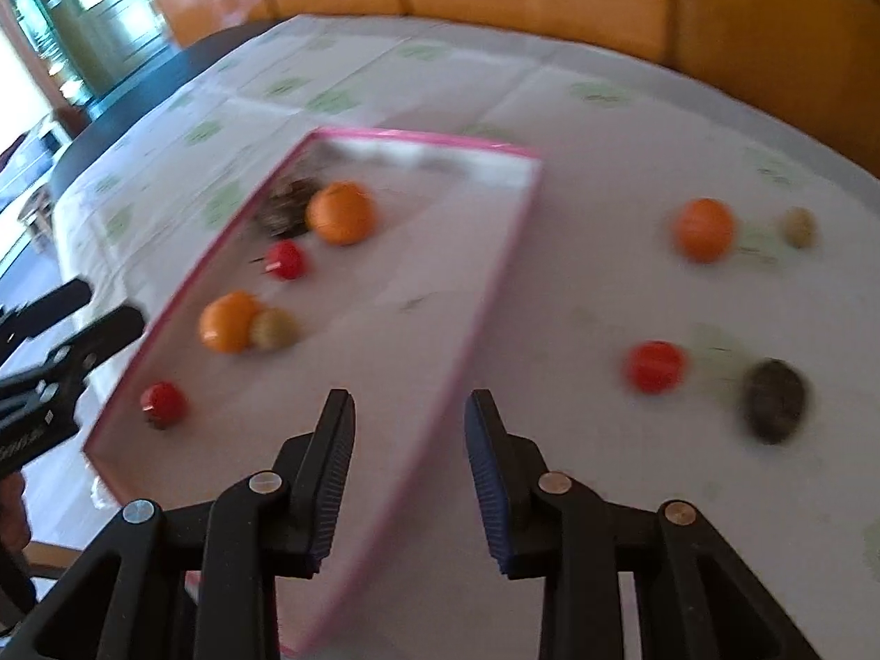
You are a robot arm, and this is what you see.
Input: If I stand where the camera is, which way do I move my hand to go from the red tomato at [655, 365] to the round orange fruit at [342, 211], left or right?
A) right B) left
Output: B) left
Input: Suppose a depth sensor read the red tomato at [655, 365] as exactly as far away as the round orange fruit at [342, 211], and the reading for the round orange fruit at [342, 211] was accurate. Was the reading for the red tomato at [655, 365] too low or too high?
A) too low B) too high
Output: B) too high
Input: If you ran a tape measure from the lens to each object, which of the round orange fruit at [342, 211] or the red tomato at [655, 365] would give the smaller reading?
A) the red tomato B) the round orange fruit
Output: A) the red tomato
Input: To put the red tomato at [655, 365] on the opposite side of the round orange fruit at [342, 211] in the camera's view, should it be moved right or left?
A) left B) right
Output: A) left
